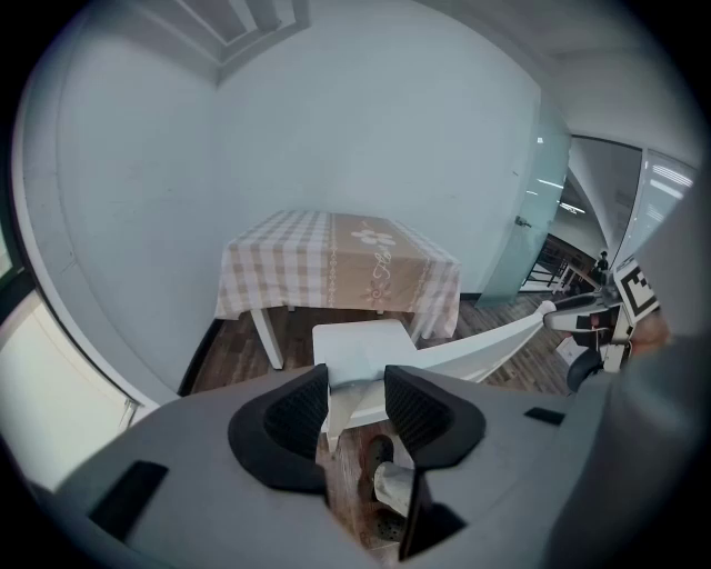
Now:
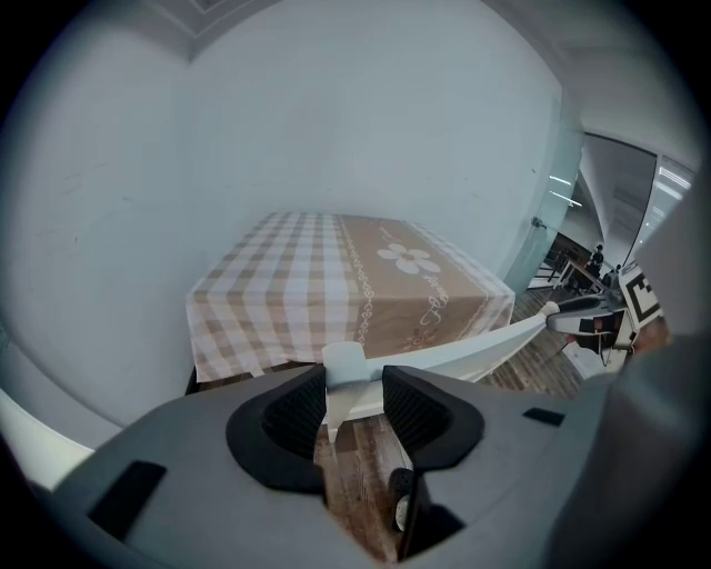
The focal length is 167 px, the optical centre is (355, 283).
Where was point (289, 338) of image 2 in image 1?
[284, 279]
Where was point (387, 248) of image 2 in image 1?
[359, 231]
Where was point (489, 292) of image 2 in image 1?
[431, 257]
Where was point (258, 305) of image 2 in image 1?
[268, 251]
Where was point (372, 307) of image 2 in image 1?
[336, 257]
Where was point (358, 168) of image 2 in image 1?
[348, 177]
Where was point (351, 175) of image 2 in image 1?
[343, 182]
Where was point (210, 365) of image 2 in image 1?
[228, 299]
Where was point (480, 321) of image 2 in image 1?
[430, 284]
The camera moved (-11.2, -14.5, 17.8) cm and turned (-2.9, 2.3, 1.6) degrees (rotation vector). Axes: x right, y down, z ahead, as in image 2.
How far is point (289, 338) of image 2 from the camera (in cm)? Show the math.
Match in image 1: (284, 279)
Lens distortion: small
Corrected for the turn = (284, 279) rotated by (2.9, -2.3, -1.6) degrees = (276, 272)
Disparity in y = 272 - 338 = -66 px
Pixels from centre = 272 - 283 = -11 px
Depth = (focal length · move down - pixels from centre · move ahead) / disparity = (167 · (-14.5) - (-11) · 17.8) / (-66) = (-2421.5 - (-195.8)) / (-66) = -2225.7 / (-66) = 33.7 cm
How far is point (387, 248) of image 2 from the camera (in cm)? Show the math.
Match in image 1: (359, 231)
Lens distortion: small
Corrected for the turn = (359, 231) rotated by (2.9, -2.3, -1.6) degrees = (351, 222)
Disparity in x = 351 - 387 = -36 px
Pixels from centre = 351 - 355 = -4 px
Depth = (focal length · move right - pixels from centre · move ahead) / disparity = (167 · (-11.2) - (-4) · 17.8) / (-36) = (-1870.4 - (-71.2)) / (-36) = -1799.2 / (-36) = 50.0 cm
